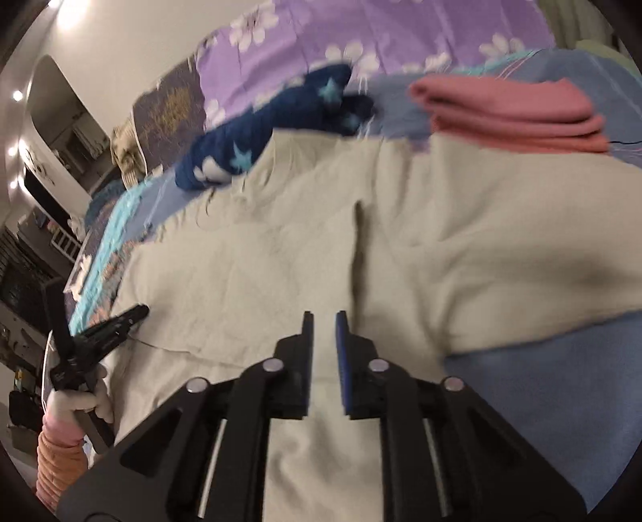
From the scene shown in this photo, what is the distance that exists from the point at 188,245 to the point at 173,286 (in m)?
0.066

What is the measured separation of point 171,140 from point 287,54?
0.681 m

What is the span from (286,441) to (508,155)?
10.41 inches

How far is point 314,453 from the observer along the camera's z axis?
0.104 m

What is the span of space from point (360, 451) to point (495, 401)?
74 millimetres

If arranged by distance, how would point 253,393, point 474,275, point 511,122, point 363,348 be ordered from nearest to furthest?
point 253,393, point 363,348, point 474,275, point 511,122

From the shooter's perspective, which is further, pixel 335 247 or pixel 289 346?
pixel 335 247

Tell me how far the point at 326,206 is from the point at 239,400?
0.595 ft

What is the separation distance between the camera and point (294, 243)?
0.679ft

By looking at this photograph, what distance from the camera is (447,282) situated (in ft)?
0.410

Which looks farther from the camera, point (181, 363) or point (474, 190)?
point (181, 363)

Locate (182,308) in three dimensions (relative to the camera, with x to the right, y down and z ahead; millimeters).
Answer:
(-147, 56, 229)

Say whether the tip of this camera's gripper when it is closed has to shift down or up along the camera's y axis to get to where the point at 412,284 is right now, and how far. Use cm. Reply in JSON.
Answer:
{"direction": "up", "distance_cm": 2.0}

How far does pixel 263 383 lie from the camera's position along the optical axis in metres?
0.069

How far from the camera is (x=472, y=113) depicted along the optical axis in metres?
0.160

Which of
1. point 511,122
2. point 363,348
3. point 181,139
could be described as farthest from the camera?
point 181,139

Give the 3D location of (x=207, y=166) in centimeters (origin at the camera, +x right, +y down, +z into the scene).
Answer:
(-20.0, -15.6, 38.3)

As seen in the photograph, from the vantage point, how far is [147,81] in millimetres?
831

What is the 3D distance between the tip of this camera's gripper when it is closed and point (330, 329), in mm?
18

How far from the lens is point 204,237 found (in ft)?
0.956

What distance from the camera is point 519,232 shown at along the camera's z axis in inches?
4.43

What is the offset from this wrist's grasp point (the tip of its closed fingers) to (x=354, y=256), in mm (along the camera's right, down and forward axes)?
(21, -36, 34)

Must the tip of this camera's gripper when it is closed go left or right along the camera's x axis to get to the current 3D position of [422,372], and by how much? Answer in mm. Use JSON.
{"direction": "right", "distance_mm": 47}

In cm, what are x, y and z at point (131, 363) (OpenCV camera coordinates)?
(-23.3, 13.2, 21.4)

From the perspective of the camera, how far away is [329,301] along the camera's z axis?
0.507ft

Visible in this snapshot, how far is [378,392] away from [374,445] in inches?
2.30

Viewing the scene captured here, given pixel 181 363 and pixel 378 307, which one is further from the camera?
pixel 181 363
